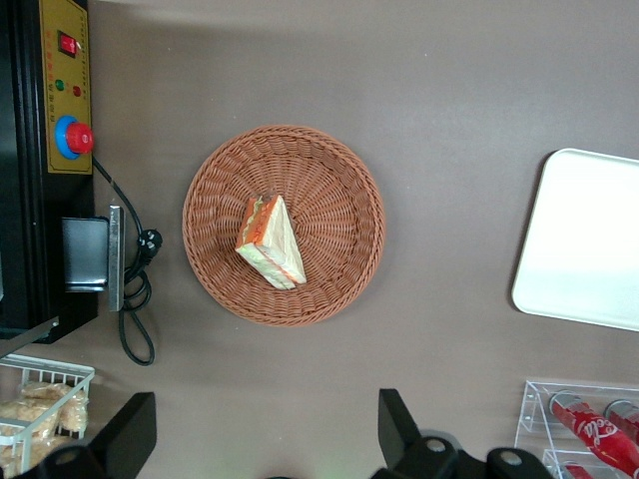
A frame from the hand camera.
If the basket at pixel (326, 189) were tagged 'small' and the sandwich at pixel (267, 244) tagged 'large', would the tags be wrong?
Yes
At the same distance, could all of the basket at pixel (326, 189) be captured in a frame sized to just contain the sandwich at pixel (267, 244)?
No
